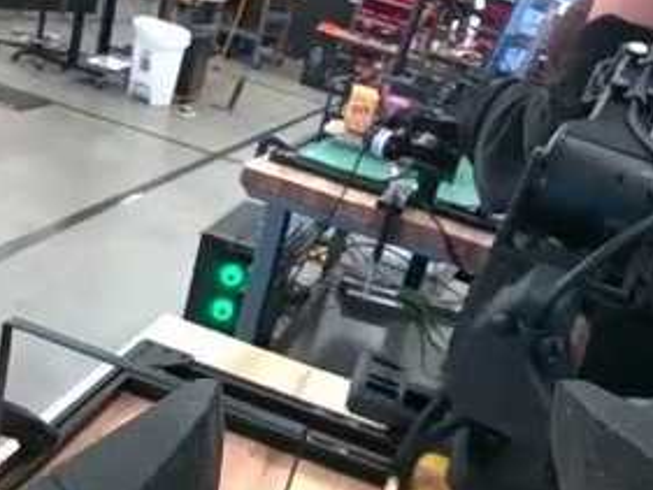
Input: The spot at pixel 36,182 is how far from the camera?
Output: 380.8 centimetres
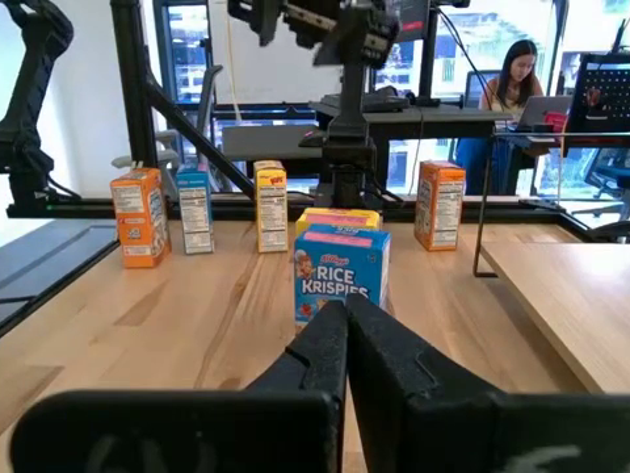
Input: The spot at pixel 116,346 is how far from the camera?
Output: 41.5 centimetres
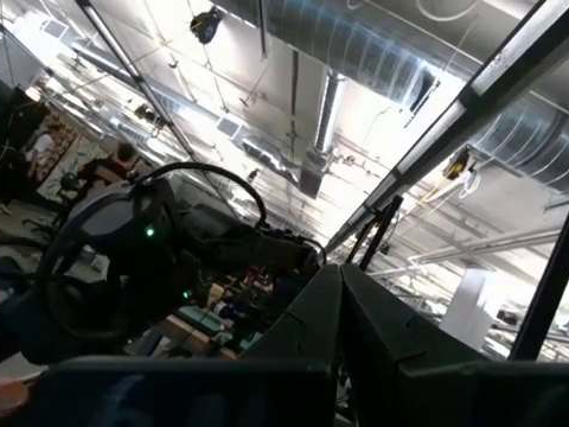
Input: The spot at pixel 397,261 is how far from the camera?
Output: 544.6 centimetres
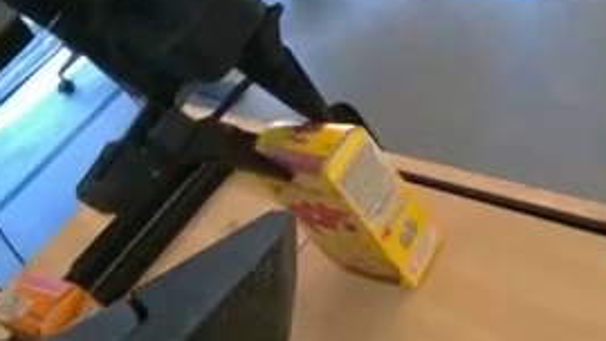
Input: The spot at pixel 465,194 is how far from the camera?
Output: 55.2 centimetres
